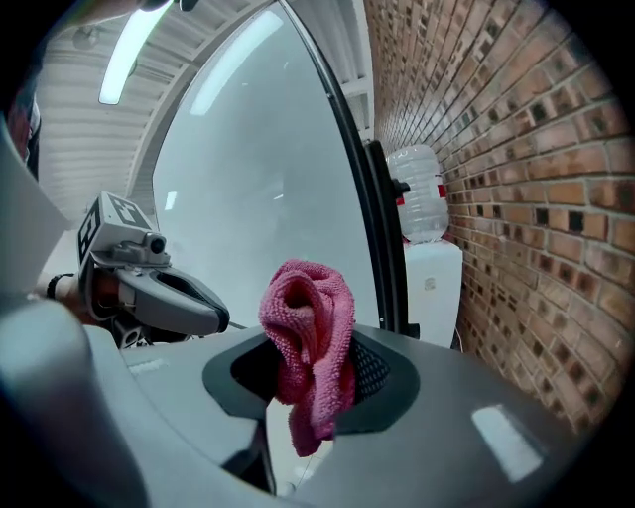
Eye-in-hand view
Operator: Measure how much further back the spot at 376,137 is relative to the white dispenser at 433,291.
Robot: The gap is 61.2 in.
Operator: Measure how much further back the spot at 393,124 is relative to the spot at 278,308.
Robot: The gap is 43.5 in.
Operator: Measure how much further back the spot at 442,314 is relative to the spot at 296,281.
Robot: The gap is 20.9 in.
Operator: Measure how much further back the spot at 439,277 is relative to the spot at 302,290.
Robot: The gap is 19.6 in.
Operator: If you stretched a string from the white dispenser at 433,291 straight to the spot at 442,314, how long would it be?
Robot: Around 6.3 in, point to point.
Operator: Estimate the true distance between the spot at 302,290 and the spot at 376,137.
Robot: Around 121.0 in.
